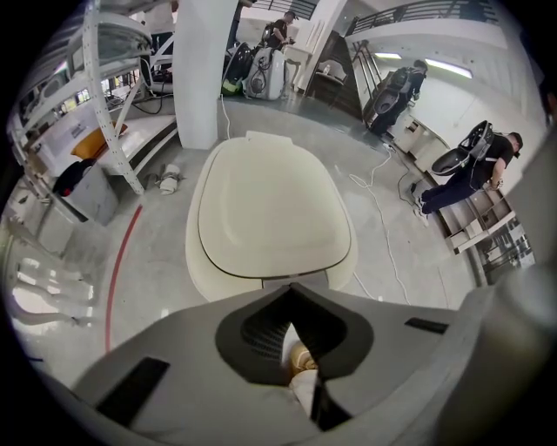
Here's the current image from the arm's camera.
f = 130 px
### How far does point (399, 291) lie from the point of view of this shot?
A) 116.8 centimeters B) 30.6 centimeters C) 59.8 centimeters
C

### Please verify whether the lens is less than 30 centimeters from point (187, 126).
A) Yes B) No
B

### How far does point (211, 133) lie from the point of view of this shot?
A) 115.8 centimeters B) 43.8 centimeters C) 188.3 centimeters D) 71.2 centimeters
D

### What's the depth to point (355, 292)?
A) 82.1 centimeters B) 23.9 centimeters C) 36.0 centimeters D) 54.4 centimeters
D

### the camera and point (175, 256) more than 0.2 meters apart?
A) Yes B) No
A

